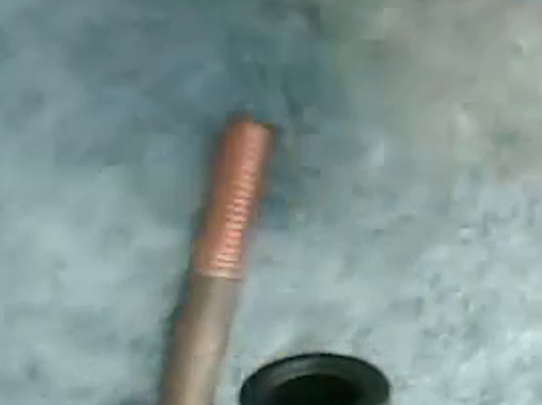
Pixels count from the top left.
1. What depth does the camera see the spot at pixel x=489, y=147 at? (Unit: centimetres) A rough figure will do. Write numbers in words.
Seventeen centimetres
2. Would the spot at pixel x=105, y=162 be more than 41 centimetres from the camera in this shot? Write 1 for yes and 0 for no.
0
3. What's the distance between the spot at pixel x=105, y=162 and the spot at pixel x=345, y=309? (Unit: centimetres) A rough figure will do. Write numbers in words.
Five centimetres
